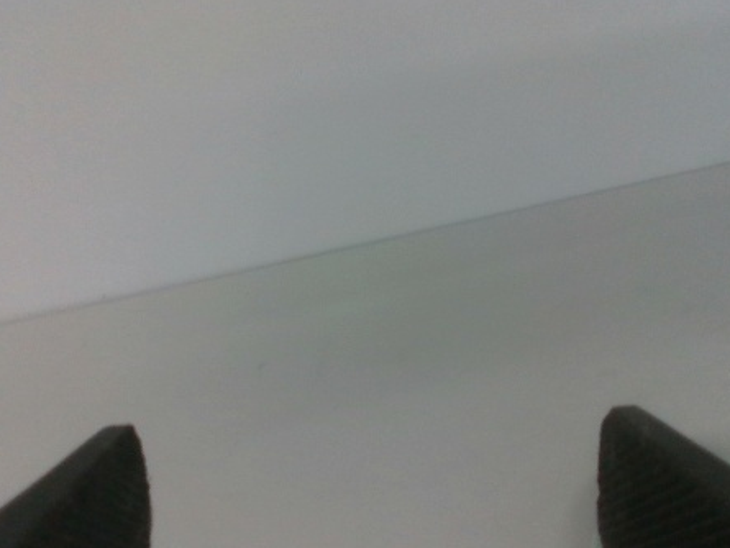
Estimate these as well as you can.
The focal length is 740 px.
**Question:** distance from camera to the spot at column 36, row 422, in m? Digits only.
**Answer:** 0.57

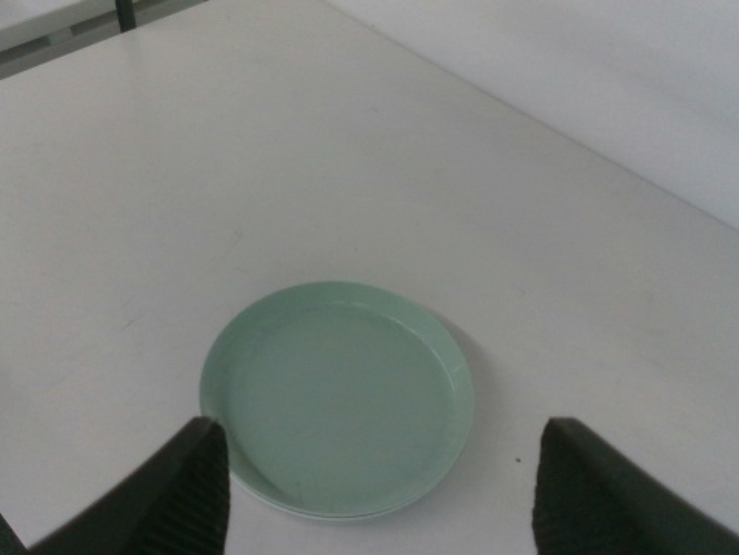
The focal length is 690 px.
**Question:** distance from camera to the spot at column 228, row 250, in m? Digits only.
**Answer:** 0.57

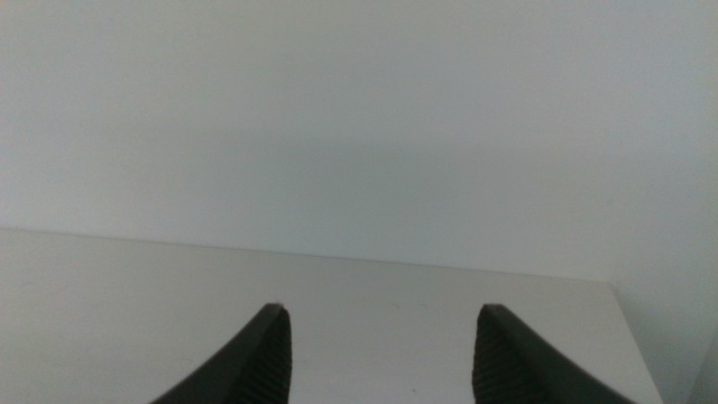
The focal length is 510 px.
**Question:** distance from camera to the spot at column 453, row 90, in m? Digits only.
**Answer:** 0.59

